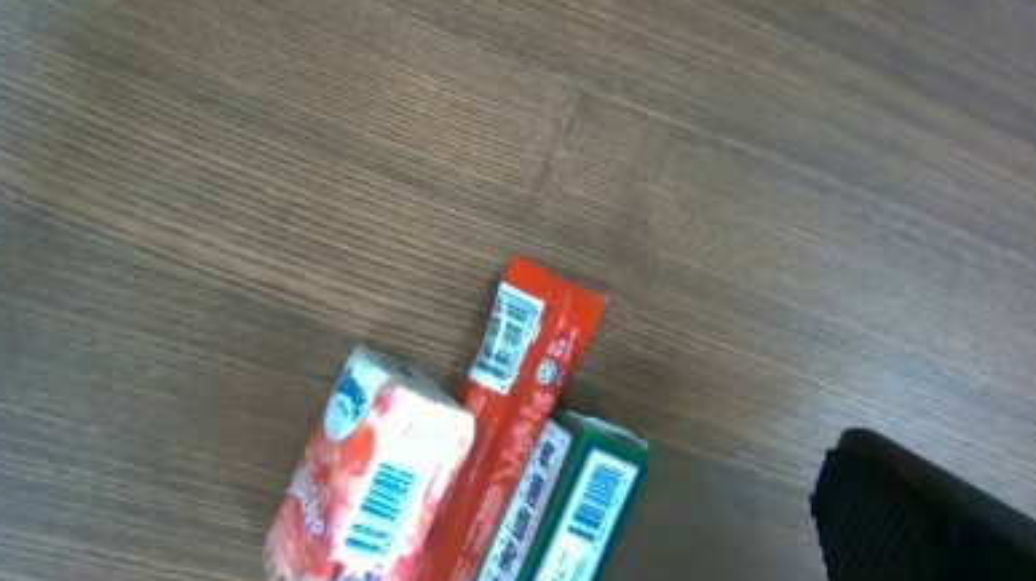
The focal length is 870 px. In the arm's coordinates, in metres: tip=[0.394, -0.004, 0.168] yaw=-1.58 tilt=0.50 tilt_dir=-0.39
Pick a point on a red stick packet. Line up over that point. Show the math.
Red stick packet: pixel (547, 314)
Where the gripper would land: (270, 285)
Offset right in the picture ≈ 0.088 m
Offset up in the picture ≈ -0.009 m
Picture right, in the arm's axes = (cos(yaw), sin(yaw)) = (cos(-1.58), sin(-1.58)) = (-0.009, -1.000)
Picture up, in the arm's axes = (-sin(yaw), cos(yaw)) = (1.000, -0.009)
Move = offset right × picture right + offset up × picture up = 0.088 × (-0.009, -1.000) + (-0.009) × (1.000, -0.009) = (-0.010, -0.088) m
Target = tip + move = (0.394, -0.004) + (-0.010, -0.088) = (0.384, -0.092) m
Length of the move = √((-0.010)² + (-0.088)²) = 0.089 m
Lined up to begin with (within 0.02 m)? 0.089 ≥ 0.02, so no
